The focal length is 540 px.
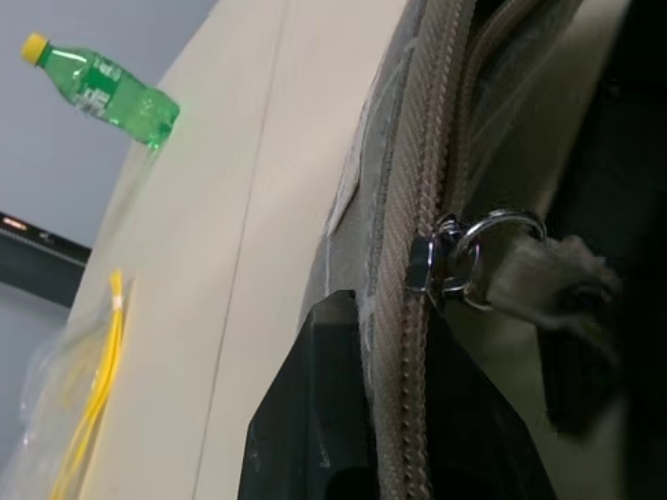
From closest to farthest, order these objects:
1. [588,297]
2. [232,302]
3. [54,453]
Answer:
[588,297] → [232,302] → [54,453]

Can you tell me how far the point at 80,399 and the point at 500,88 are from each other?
444 millimetres

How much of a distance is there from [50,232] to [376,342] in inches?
35.91

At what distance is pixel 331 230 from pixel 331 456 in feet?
0.182

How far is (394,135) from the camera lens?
0.238 feet

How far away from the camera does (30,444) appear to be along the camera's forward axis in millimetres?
495

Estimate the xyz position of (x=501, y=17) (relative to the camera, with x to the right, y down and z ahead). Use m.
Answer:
(0.026, -0.036, 0.086)

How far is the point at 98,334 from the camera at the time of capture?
473 mm

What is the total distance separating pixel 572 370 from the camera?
93 mm

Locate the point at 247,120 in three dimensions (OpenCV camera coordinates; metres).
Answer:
(-0.064, -0.096, 0.403)

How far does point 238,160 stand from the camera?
384mm

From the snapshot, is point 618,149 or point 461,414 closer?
point 461,414

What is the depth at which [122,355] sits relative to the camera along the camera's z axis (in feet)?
1.316

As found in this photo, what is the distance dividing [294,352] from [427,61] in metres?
0.042

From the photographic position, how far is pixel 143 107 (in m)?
0.556

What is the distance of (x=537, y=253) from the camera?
0.249 feet

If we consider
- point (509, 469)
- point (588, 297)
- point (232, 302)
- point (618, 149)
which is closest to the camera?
point (509, 469)

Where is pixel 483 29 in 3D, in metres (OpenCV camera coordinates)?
(0.023, -0.034, 0.084)

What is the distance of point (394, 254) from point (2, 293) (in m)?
0.972

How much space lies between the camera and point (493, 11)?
8.7cm

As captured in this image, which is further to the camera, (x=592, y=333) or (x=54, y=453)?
(x=54, y=453)

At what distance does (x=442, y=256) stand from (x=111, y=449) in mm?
343
